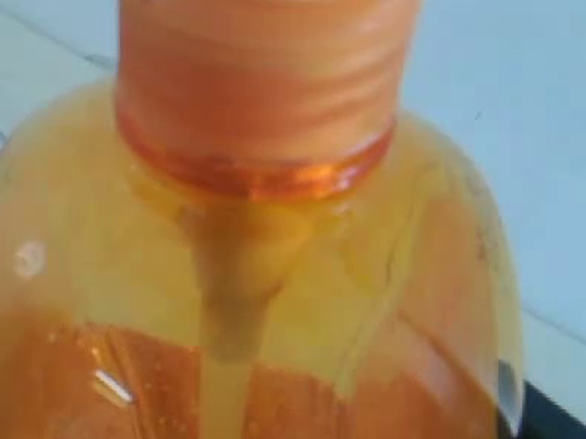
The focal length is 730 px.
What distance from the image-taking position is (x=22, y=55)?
420 mm

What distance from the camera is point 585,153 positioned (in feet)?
1.372

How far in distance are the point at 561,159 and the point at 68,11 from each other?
0.300 metres

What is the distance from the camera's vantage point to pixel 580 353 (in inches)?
19.09

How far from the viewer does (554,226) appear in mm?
452

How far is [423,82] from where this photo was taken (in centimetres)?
41.3

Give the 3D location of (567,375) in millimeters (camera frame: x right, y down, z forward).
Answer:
(163, 93, 459)

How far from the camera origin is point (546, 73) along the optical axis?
394mm

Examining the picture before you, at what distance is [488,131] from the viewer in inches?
16.63

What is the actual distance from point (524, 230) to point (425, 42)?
13.8 centimetres

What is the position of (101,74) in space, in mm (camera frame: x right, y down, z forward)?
(-118, -90, 444)

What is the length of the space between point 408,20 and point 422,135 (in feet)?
0.227

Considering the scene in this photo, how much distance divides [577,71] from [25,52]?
12.11 inches

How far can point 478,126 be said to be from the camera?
422 millimetres

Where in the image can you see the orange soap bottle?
(238, 361)
